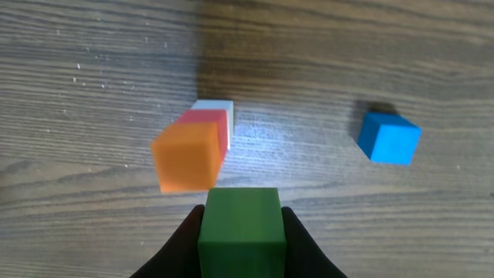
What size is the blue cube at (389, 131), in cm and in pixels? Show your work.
True size ≈ 3.5 cm
Edge pixels: (385, 163), (392, 113)
Size in the image = √((392 − 385)² + (163 − 113)²) = 50 px
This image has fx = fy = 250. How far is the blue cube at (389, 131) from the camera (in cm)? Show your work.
Distance = focal length × true size ÷ size in the image = 250 × 3.5 ÷ 50 = 17.5 cm
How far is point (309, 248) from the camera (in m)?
0.070
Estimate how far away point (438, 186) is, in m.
0.201
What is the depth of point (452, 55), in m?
0.163
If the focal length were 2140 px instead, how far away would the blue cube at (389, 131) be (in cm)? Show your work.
Distance = focal length × true size ÷ size in the image = 2140 × 3.5 ÷ 50 = 149.8 cm
